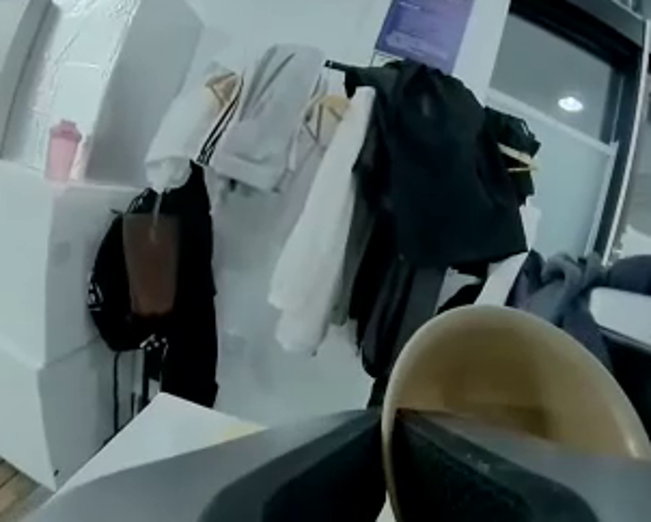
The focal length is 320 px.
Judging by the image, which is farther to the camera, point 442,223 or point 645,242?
point 645,242

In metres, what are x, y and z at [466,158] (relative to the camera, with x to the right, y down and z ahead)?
(0.326, -0.243, 0.693)

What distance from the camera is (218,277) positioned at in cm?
119.9

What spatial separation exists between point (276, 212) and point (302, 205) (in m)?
0.10

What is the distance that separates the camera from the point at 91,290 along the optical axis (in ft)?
2.94

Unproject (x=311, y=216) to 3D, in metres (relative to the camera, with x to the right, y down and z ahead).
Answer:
(-0.033, -0.100, 0.733)

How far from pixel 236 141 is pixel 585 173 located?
1708 millimetres

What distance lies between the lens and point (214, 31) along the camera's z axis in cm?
108.6

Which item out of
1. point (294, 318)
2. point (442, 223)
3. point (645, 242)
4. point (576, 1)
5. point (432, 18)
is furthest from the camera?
point (645, 242)

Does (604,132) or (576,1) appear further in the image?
(604,132)

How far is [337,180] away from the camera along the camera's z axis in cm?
73.5

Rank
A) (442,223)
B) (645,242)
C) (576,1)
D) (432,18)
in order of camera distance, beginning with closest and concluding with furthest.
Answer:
(442,223) < (432,18) < (576,1) < (645,242)

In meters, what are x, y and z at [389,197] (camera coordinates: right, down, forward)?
(0.143, -0.146, 0.719)

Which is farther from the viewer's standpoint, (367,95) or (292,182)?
(292,182)

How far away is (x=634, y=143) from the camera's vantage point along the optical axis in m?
1.21

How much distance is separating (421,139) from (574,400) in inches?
27.68

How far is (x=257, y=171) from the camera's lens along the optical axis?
2.680 feet

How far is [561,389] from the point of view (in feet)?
0.37

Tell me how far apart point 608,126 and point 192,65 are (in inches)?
85.03

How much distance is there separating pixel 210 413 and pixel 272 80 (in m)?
0.79

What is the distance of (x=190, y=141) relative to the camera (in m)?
0.83

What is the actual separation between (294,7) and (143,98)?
63.5 centimetres

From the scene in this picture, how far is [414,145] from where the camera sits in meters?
0.71
